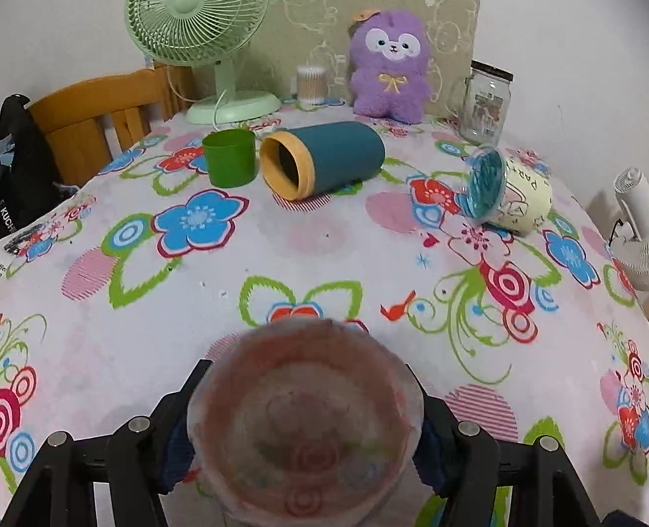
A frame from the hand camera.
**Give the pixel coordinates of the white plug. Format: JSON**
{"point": null}

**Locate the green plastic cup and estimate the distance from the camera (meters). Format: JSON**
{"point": [230, 158], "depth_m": 0.259}

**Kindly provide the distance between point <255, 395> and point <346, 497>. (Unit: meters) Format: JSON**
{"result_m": 0.038}

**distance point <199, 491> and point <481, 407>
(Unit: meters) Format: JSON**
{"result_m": 0.151}

